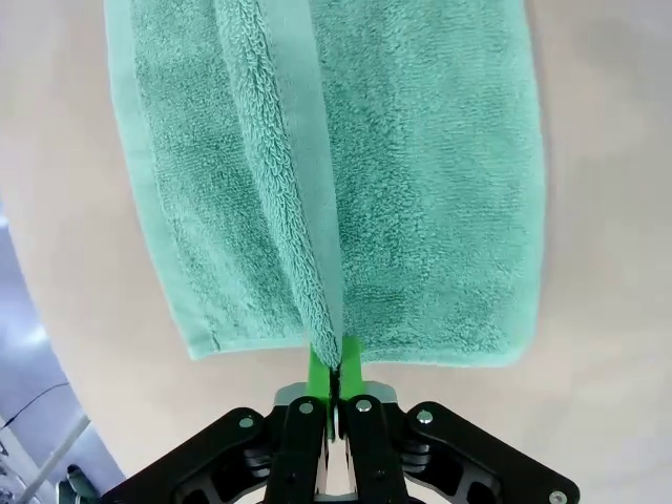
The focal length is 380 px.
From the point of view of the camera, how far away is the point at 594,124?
134 millimetres

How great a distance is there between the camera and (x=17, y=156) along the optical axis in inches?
6.96

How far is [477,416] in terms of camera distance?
200 millimetres

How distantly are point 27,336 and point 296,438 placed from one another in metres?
2.226

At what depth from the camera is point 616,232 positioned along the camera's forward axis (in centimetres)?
15.0

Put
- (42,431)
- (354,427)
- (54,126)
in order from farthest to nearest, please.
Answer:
(42,431) > (54,126) > (354,427)

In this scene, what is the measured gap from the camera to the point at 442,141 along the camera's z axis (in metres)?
0.143

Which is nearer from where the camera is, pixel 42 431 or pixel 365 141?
pixel 365 141

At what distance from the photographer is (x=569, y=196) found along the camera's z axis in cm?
14.8

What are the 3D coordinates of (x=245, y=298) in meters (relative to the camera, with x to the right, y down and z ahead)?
(-0.045, 0.020, 0.187)

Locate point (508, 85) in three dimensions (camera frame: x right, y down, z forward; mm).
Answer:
(72, -72, 135)

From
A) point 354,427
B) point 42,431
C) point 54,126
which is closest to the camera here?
point 354,427

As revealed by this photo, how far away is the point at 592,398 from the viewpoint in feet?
0.612

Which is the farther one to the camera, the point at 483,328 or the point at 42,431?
the point at 42,431

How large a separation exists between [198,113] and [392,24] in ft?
0.301

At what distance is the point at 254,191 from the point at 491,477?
14.2cm

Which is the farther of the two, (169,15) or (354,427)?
(169,15)

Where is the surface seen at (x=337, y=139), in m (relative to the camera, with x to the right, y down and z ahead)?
(0.001, -0.048, 0.147)

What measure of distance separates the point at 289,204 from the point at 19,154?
0.196m

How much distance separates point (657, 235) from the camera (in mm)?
146

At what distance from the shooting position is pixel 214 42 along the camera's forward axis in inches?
5.62

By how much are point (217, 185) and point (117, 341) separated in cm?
13.2

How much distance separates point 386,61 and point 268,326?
0.136 m
